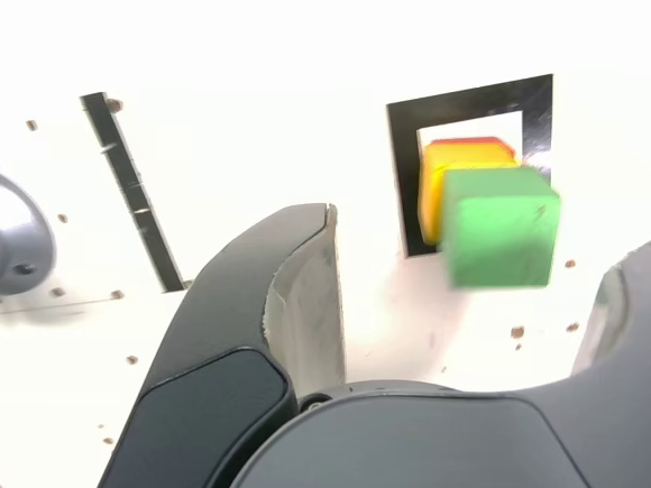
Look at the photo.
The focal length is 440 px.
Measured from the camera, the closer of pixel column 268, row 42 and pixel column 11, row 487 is pixel column 268, row 42.
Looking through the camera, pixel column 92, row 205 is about 32 cm away.
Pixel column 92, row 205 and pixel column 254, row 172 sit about 12 cm from each other.
